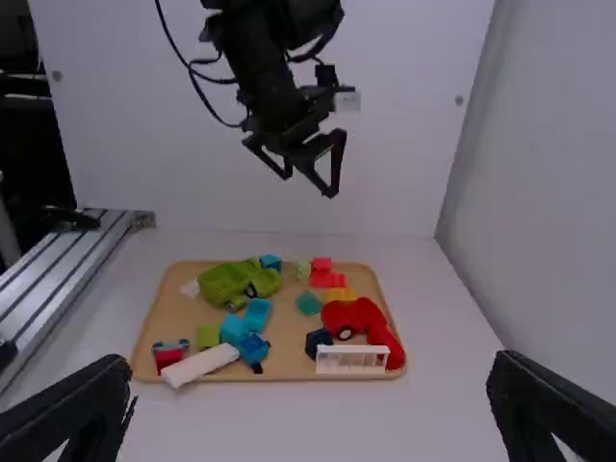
what is distance of the point at (157, 284) to the camera
Answer in cm.
The point at (157, 284) sits about 65.1 cm away.

The point at (79, 156) — depth in cm?
It's 73.9 cm away.

If I'm looking through this camera, how far away is the point at (390, 134) in cm?
That's 74.9 cm.

